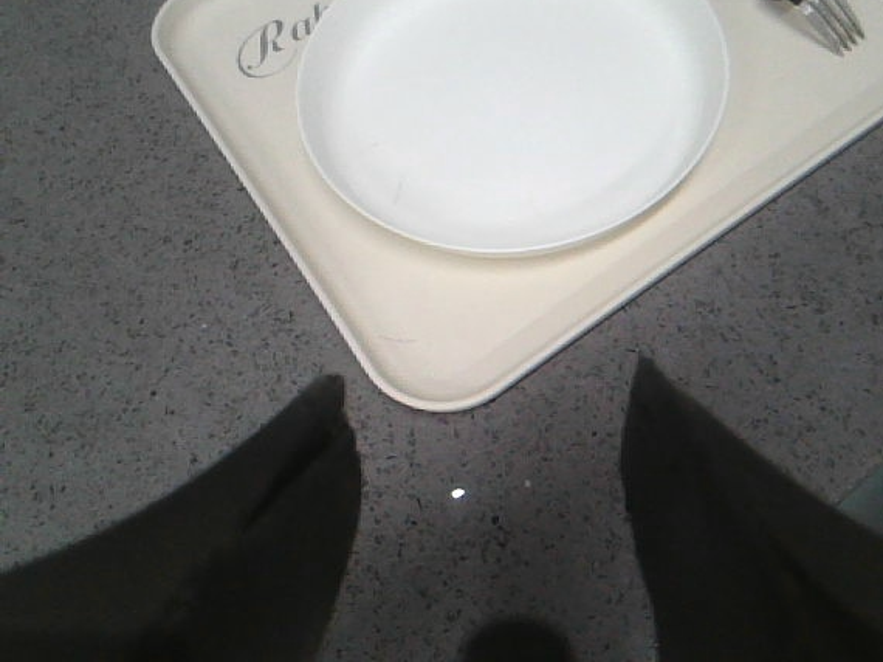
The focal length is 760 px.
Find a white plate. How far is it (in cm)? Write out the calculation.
Pixel: (511, 87)
Endpoints: (298, 86), (725, 86)
Size in pixels = 725 - 298 = 427 px
Actual size ≈ 18.1 cm
Depth = focal length · actual size / size in pixels = 760 · 18.1 / 427 = 32.2 cm
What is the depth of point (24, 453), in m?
0.282
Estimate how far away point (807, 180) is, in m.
0.306
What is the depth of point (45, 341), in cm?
30.5
